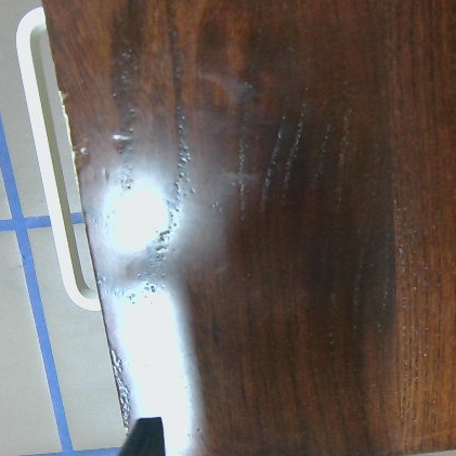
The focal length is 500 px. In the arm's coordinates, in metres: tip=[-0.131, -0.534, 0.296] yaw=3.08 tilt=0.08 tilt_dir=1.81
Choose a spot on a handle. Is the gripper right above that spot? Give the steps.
Handle: at (31, 26)
Where the gripper would land: (296, 324)
Offset right in the image ≈ -0.134 m
Offset up in the image ≈ 0.151 m
Image right, in the arm's axes = (cos(yaw), sin(yaw)) = (cos(3.08), sin(3.08)) = (-0.998, 0.062)
Image up, in the arm's axes = (-sin(yaw), cos(yaw)) = (-0.062, -0.998)
Move = offset right * image right + offset up * image up = -0.134 * (-0.998, 0.062) + 0.151 * (-0.062, -0.998) = (0.124, -0.159) m
New position = tip + move = (-0.131, -0.534) + (0.124, -0.159) = (-0.007, -0.693) m
Distance to move = sqrt(0.124^2 + (-0.159)^2) = 0.202 m
Lined up (within 0.02 m)? 0.202 >= 0.02, so no
